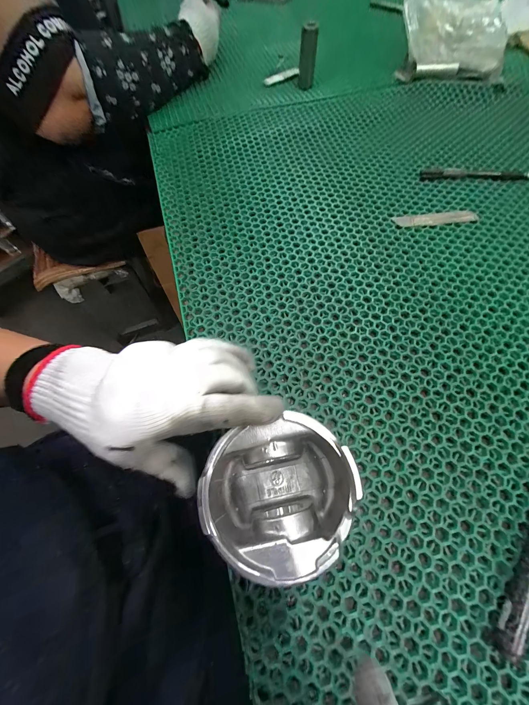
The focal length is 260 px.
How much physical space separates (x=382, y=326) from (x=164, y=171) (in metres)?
0.397

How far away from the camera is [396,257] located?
1.033 ft

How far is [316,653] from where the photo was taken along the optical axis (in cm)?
18.0

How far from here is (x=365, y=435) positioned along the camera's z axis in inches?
9.26

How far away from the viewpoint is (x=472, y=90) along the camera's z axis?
0.443 m

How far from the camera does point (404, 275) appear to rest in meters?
0.303

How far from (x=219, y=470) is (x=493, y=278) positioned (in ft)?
1.169

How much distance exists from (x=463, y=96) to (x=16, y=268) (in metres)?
1.363

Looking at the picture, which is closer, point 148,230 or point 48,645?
point 48,645

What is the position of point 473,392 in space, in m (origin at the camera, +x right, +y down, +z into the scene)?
(0.198, 0.038, 0.246)

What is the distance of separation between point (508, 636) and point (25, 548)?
30.8 cm

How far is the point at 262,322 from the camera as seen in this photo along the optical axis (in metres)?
0.288

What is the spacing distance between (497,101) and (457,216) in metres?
0.308

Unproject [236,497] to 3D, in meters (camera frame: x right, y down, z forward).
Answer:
(-0.022, 0.112, 0.201)

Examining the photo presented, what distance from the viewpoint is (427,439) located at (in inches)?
9.06

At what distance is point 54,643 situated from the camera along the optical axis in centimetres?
14.3

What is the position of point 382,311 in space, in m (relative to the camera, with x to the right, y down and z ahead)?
(0.129, -0.046, 0.285)

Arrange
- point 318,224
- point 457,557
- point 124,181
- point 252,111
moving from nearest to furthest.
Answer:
point 457,557 → point 318,224 → point 252,111 → point 124,181

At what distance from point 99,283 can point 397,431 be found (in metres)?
1.129

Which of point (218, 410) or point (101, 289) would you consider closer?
point (218, 410)

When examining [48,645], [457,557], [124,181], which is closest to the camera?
[48,645]

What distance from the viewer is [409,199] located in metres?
0.352
